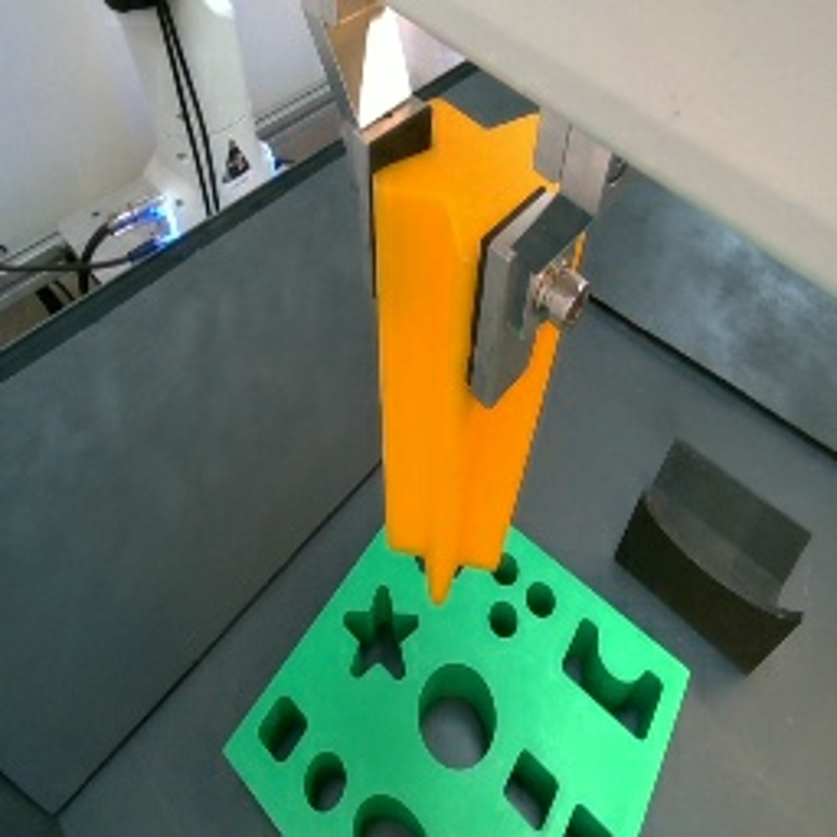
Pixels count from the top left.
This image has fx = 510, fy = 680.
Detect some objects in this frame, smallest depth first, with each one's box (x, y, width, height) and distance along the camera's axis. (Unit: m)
1. green board with holes: [226, 530, 461, 307], 0.347 m
2. black curved block: [615, 441, 196, 229], 0.451 m

